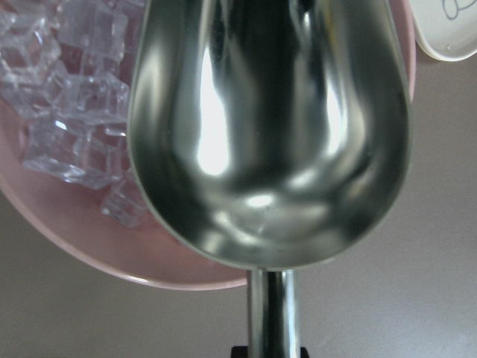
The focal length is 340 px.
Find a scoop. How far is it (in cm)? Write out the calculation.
Pixel: (269, 137)
Edges: (138, 179), (402, 179)
Size in the image = 402 - 138 = 264 px
Real size: about 9.5 cm
Depth = focal length * real size / size in the image = 340 * 9.5 / 264 = 12.2 cm
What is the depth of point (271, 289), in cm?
11.2
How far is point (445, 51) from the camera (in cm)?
26.5
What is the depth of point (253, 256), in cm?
11.9
